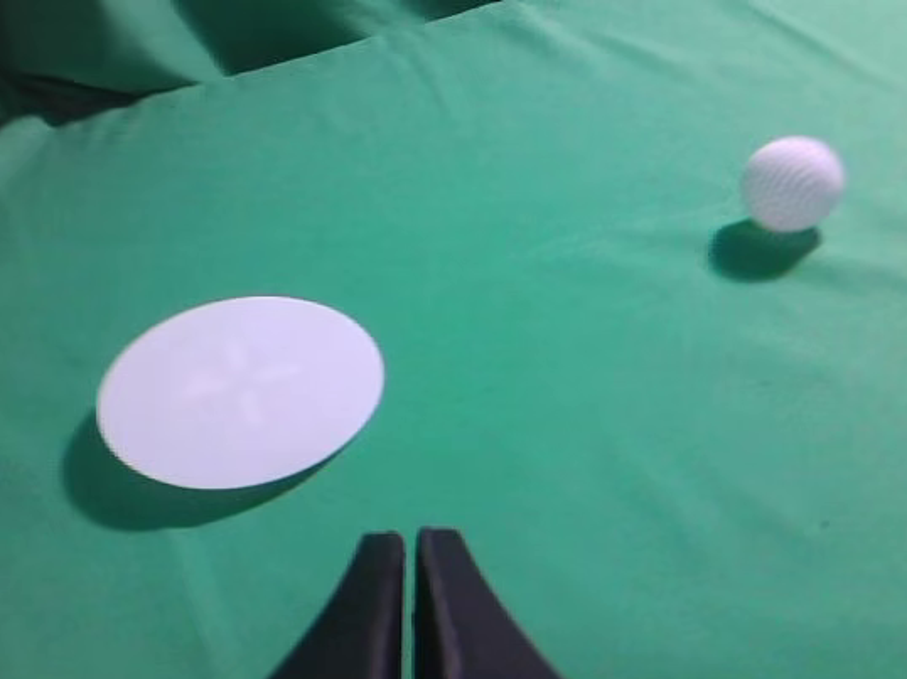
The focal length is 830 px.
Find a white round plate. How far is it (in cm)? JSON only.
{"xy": [241, 391], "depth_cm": 34.5}
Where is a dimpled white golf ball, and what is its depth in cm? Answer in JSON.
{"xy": [793, 181], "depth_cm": 33.9}
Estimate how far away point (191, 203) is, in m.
0.507
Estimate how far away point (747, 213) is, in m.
0.381
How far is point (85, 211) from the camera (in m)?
0.526
